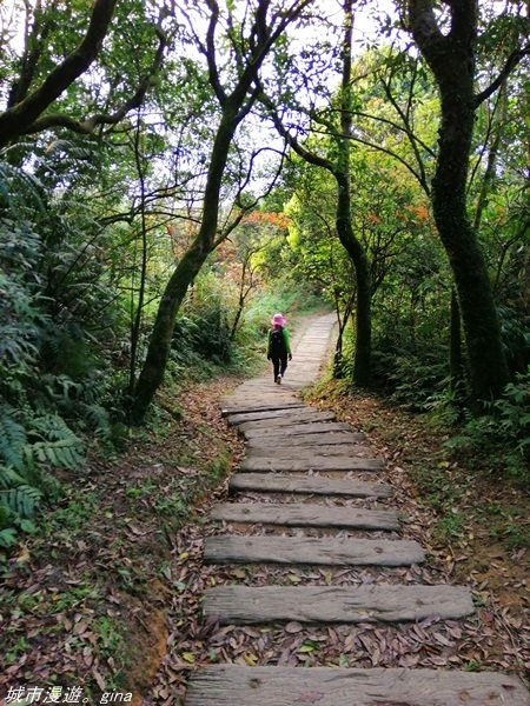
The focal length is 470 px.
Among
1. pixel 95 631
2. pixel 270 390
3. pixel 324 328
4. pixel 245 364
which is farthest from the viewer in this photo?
pixel 324 328

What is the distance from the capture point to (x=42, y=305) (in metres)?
5.16

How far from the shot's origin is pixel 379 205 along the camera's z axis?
28.7 feet

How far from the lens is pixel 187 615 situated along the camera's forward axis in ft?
10.5

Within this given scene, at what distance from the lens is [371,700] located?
2.58 m

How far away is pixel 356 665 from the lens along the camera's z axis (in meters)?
2.85

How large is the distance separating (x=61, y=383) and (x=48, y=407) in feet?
0.95

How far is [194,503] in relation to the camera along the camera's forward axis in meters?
4.47

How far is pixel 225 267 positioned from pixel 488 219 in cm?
939

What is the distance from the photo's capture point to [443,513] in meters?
4.41

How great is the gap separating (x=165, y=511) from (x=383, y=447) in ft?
9.87

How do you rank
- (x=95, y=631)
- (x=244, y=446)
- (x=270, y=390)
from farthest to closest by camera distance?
(x=270, y=390), (x=244, y=446), (x=95, y=631)

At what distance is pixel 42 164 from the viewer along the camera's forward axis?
5.57 metres

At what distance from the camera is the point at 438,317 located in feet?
26.5

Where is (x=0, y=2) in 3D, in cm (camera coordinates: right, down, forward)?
(-321, -426, 575)

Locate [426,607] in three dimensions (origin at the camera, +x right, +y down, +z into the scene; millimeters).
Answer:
(1122, 1766, 3275)

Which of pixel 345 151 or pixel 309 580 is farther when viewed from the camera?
pixel 345 151

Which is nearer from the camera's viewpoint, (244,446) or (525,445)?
(525,445)

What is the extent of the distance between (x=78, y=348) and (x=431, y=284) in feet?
19.6

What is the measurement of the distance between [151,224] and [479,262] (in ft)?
21.5

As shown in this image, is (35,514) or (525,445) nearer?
(35,514)

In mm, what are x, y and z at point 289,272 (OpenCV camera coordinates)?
(871, -2909, 17047)

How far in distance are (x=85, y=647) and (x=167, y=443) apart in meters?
2.85
